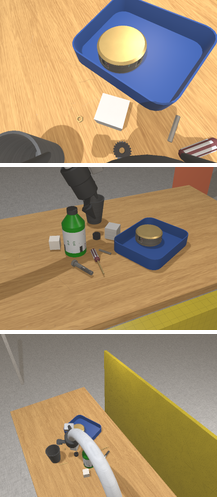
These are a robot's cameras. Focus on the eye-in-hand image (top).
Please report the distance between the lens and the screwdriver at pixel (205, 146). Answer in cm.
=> 18.4 centimetres
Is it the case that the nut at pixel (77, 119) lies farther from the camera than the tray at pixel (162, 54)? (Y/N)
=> N
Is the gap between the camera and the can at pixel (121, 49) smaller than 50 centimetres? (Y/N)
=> Y
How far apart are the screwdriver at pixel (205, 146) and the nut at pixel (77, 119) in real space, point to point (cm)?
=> 18.2 centimetres
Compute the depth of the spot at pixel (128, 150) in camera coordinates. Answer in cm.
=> 18.2 centimetres
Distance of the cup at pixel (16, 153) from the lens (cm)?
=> 16.0 centimetres
